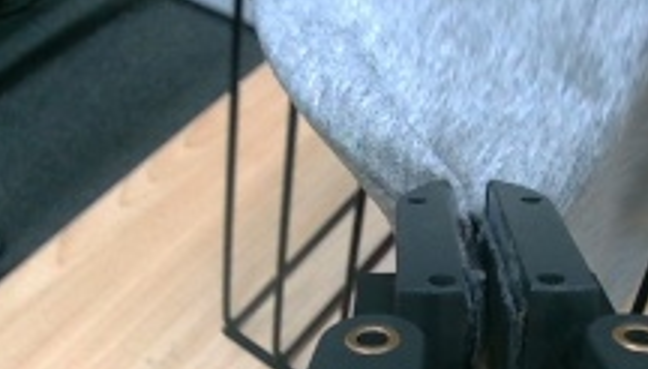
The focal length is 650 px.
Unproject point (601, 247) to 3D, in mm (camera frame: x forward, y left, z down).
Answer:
(153, -69, 15)

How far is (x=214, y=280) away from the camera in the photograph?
31.3 cm

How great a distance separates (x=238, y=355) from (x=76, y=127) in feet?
4.334

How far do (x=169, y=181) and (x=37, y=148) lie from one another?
4.031ft

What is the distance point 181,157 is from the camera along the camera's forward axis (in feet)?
1.229

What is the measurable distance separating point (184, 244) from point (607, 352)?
28.3cm

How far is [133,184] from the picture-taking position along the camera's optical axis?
368mm

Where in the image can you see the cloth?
(538,43)

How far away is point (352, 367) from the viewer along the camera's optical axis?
0.066 m

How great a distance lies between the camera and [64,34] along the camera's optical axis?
175.4 centimetres

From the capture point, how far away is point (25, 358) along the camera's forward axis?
30.8cm

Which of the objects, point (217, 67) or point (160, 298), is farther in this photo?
point (217, 67)

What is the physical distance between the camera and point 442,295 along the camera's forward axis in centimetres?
7.7

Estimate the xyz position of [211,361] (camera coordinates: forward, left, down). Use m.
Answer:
(0.284, 0.047, 0.076)

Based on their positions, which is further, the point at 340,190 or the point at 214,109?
the point at 214,109

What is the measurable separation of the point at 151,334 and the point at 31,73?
5.006 feet

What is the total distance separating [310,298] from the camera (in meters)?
0.293

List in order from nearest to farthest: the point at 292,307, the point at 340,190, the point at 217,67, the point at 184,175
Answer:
the point at 292,307 < the point at 340,190 < the point at 184,175 < the point at 217,67
